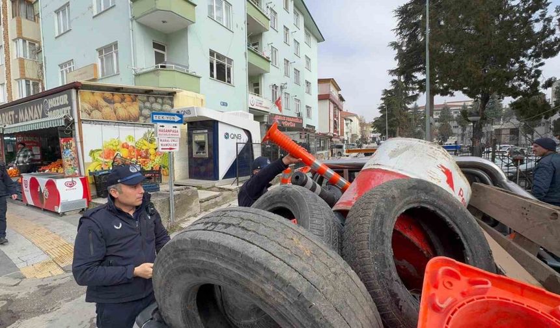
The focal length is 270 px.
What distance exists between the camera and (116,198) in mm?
2068

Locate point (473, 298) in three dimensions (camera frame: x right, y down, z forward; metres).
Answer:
(0.60, 0.42, 0.86)

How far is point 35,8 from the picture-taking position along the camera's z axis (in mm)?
19734

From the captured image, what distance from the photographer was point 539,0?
12266mm

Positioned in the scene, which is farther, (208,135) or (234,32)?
(234,32)

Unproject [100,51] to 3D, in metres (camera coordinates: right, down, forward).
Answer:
(-9.40, -5.92, 14.41)

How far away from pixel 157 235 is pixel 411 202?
2.02 m

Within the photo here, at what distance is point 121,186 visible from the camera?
80.3 inches

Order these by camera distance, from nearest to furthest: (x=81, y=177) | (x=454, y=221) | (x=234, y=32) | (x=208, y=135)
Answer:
(x=454, y=221)
(x=81, y=177)
(x=208, y=135)
(x=234, y=32)

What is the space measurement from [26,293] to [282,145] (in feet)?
13.7

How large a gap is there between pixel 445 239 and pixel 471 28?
15.8 meters

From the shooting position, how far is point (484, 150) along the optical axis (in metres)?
16.5

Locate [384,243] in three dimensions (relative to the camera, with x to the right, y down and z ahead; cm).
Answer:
(49, 38, 129)

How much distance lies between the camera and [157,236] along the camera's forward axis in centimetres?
238

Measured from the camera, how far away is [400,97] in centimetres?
3812

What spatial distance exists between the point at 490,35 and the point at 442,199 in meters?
15.5

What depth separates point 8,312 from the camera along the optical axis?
334cm

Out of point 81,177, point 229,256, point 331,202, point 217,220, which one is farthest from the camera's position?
point 81,177

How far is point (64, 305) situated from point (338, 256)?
4032 millimetres

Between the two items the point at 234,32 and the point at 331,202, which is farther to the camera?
the point at 234,32

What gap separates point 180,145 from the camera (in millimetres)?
11844

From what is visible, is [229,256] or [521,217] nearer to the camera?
[229,256]

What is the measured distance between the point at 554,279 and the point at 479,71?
14.9 metres
